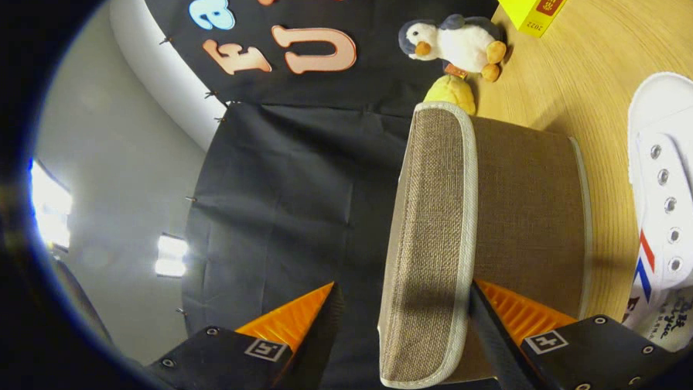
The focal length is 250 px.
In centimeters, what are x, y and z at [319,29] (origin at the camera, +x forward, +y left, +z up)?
(67.0, 12.5, 61.8)

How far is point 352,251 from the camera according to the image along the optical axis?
3.323ft

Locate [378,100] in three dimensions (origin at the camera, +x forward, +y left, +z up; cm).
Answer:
(106.4, -13.0, 48.4)

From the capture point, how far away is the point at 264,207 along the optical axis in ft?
3.687

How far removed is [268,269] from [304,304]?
99.8 centimetres

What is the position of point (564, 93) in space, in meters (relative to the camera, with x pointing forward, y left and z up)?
(0.191, -0.247, 0.137)

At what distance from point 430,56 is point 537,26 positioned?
0.241m

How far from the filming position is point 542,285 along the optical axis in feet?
0.461

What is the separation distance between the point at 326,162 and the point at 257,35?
718mm

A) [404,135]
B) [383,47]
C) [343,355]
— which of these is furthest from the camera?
[404,135]

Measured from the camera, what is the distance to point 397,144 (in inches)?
44.55

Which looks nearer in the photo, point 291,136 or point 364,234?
point 364,234

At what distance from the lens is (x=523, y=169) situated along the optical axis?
0.169 m

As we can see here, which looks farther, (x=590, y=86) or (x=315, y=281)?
(x=315, y=281)

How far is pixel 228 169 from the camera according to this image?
122.2 centimetres

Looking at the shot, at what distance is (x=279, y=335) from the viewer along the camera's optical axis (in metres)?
0.091

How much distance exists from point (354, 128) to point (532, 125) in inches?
38.09

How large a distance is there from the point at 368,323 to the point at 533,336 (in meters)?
0.998

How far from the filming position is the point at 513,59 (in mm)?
315

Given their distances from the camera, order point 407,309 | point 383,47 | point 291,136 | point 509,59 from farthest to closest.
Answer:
point 291,136 > point 383,47 > point 509,59 > point 407,309

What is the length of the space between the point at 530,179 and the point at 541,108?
182mm

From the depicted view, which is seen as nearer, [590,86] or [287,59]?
[590,86]

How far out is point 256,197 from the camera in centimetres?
114.8
